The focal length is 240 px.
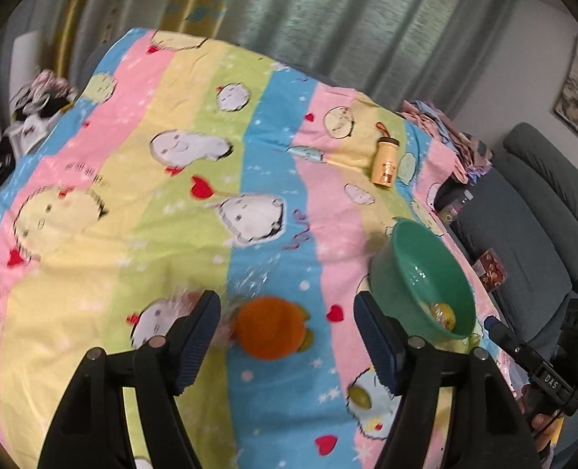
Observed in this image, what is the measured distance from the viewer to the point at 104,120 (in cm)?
34.5

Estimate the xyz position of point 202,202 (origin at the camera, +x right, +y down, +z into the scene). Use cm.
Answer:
(-12.4, -4.7, 32.5)

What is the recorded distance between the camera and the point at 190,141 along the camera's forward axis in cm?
42.4

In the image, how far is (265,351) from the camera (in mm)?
186

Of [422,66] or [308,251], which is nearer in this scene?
[308,251]

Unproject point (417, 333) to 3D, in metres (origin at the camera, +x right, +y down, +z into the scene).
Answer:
(0.162, 0.125, 0.249)

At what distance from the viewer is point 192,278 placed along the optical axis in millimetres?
242

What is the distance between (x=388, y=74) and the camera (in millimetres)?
928

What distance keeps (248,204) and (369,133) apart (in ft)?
1.51

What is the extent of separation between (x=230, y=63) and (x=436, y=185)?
2.608ft

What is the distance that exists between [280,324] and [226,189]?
25.0cm

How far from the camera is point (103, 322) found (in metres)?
0.16

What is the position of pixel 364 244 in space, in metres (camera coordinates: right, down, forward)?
(0.133, 0.019, 0.408)

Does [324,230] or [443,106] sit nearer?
[324,230]

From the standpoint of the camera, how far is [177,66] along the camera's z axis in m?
0.40

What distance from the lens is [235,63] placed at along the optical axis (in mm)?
449

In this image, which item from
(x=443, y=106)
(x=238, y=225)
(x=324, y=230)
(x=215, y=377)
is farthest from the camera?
(x=443, y=106)

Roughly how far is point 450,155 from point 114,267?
3.133 ft

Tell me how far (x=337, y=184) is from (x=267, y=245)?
266mm

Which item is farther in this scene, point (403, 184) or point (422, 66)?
point (422, 66)

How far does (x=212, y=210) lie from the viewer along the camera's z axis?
30.5 cm

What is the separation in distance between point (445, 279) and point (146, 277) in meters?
0.47

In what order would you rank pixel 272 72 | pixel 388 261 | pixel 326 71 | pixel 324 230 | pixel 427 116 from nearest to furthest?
pixel 388 261, pixel 324 230, pixel 272 72, pixel 427 116, pixel 326 71
